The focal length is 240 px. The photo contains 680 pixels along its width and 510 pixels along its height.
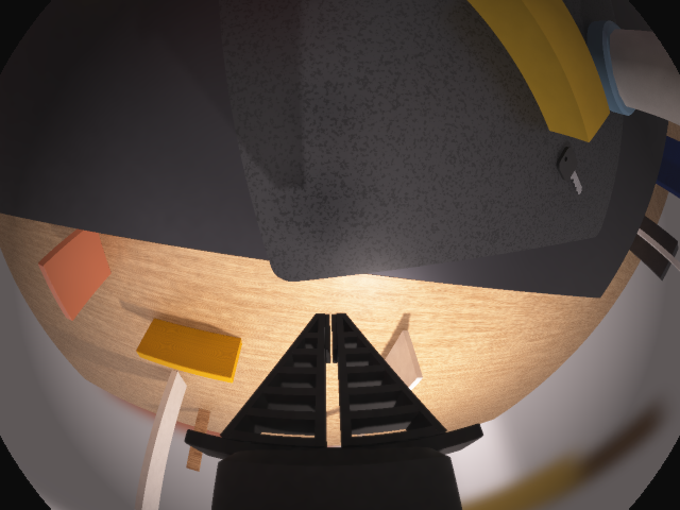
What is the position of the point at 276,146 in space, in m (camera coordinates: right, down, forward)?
(-0.033, -0.057, 0.113)

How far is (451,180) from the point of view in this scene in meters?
0.13

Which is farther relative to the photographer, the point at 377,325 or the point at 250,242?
the point at 377,325

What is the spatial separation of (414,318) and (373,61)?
4.721 feet

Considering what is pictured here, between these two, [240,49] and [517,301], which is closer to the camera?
[240,49]

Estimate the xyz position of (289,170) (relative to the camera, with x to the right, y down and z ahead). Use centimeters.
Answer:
(-2.7, -4.5, 12.1)

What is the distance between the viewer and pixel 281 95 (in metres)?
0.10

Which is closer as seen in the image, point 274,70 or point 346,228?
point 274,70

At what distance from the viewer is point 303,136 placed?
0.367 feet

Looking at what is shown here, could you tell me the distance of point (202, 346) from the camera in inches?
49.11

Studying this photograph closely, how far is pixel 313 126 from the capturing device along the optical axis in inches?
4.31

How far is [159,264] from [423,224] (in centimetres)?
138.5

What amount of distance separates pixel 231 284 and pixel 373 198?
1189 mm

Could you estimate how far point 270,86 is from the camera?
0.314ft

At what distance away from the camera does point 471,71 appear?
3.61 inches

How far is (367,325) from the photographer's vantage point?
54.20 inches

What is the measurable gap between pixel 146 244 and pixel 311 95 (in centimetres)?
135.2

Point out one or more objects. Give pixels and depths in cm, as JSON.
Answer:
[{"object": "key", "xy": [568, 168], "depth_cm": 11.7}]
